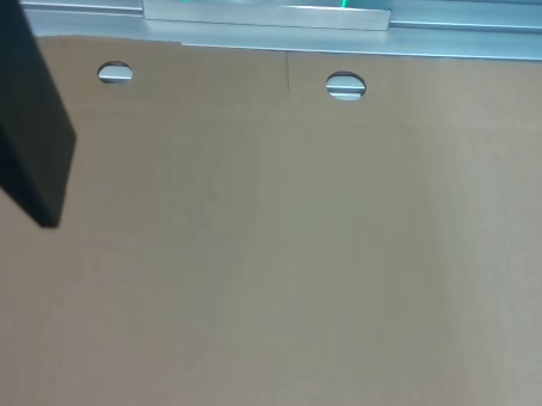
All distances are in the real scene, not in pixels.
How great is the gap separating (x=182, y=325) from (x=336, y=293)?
9.4 cm

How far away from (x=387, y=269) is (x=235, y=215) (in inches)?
4.06

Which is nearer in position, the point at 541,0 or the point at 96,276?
the point at 96,276

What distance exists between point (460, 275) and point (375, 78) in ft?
0.600

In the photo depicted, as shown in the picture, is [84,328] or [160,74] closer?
[84,328]

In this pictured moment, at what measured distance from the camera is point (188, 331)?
42.4cm

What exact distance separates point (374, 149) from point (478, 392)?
18.7cm

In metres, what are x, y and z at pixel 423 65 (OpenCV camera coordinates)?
(0.121, -0.109, 0.582)

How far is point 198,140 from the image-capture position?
20.26 inches

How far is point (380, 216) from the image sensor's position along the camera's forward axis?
48.5 cm

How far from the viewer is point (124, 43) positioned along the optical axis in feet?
1.868

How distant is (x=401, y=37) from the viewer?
60.6 centimetres

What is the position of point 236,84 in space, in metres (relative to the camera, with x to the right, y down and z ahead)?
(-0.025, -0.089, 0.553)

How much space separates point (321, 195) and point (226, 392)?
15.3 cm

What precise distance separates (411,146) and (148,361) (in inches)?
9.51

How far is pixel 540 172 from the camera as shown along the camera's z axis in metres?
0.520

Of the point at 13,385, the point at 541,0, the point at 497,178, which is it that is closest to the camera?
the point at 13,385

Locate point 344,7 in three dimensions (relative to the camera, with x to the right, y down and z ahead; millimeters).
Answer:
(59, -157, 593)

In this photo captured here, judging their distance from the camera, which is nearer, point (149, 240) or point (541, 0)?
point (149, 240)

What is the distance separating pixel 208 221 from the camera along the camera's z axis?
47.2 cm

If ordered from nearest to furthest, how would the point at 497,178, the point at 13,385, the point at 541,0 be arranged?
1. the point at 13,385
2. the point at 497,178
3. the point at 541,0

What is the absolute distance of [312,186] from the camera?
0.497 metres

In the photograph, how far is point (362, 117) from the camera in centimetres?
54.1
